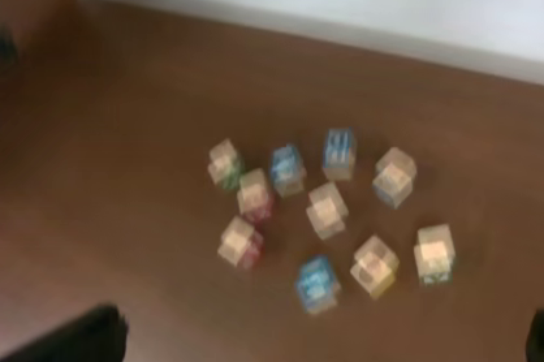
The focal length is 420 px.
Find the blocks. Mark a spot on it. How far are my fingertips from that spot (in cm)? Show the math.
Where the fingertips would meet: pixel (323, 327), depth ≈ 9.5 cm
Blocks: pixel (328, 210), depth ≈ 44.7 cm
Ahead = object depth - fingertip depth = 44.7 - 9.5 = 35.2 cm
Right of the fingertips ≈ 0.5 cm
Down from the fingertips ≈ 0.6 cm
Straight-line distance = √(ahead² + right² + down²) = √(35.2² + 0.5² + 0.6²) = 35.2 cm
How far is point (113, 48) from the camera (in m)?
0.75
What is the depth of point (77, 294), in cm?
51.5
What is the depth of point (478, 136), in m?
0.48
